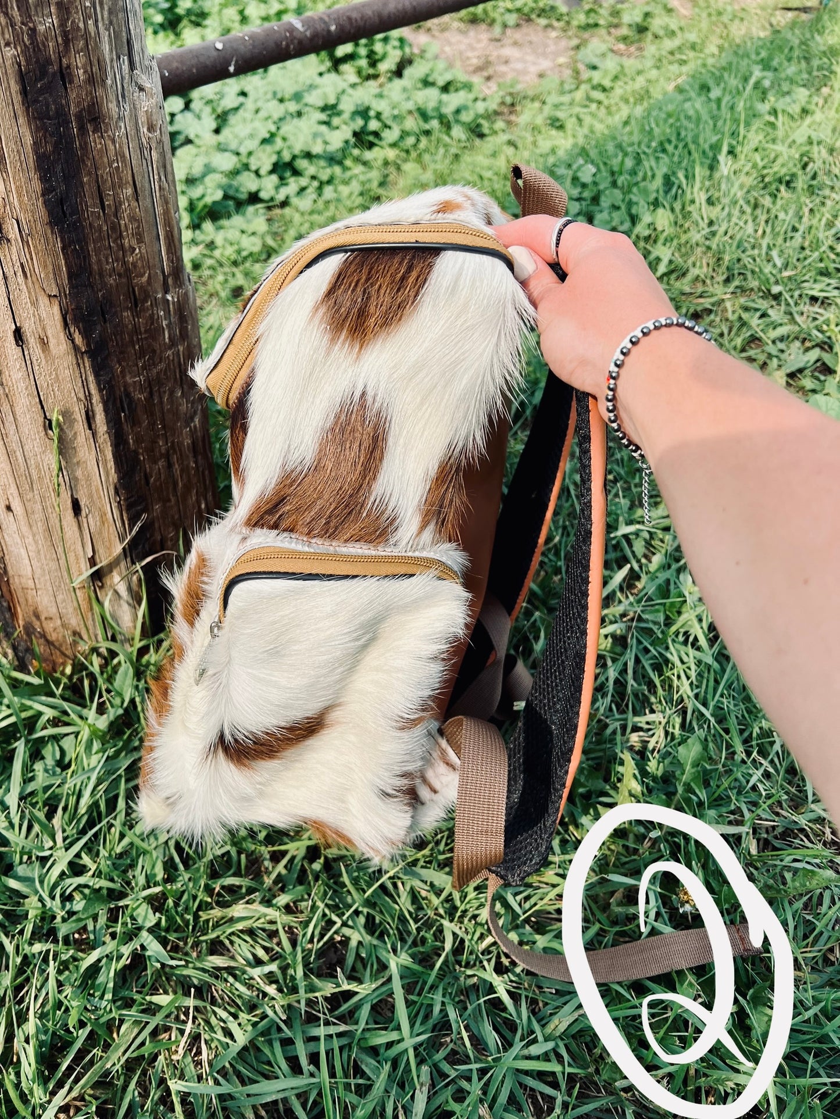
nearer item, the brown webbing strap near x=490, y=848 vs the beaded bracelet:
beaded bracelet
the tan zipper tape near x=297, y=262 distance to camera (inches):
24.7
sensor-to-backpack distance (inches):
25.0
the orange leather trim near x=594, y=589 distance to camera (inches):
26.1
